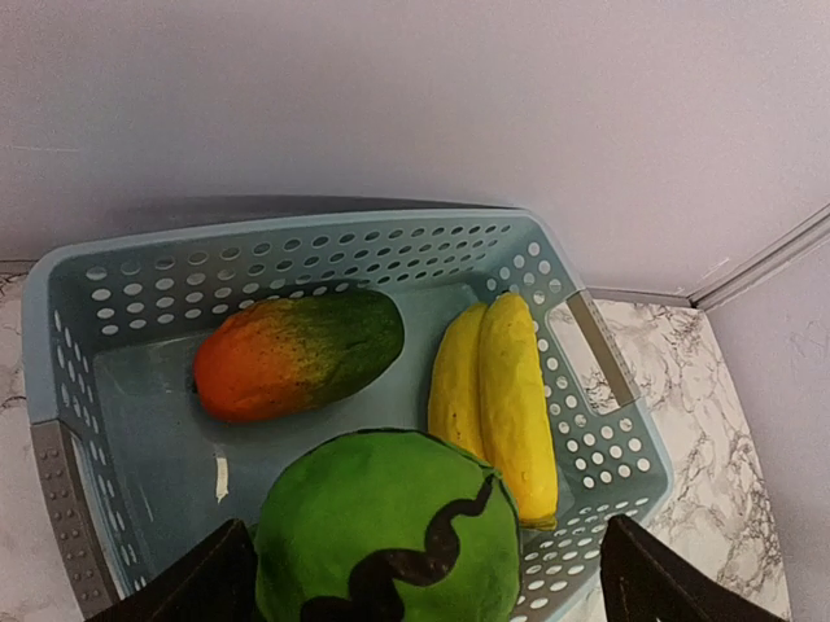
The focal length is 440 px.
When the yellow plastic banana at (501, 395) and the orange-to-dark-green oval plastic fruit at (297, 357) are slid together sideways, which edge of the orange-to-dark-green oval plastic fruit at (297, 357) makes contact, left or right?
Right
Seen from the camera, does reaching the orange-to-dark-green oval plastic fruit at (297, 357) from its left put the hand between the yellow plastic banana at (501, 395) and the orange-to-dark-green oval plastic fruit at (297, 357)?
No
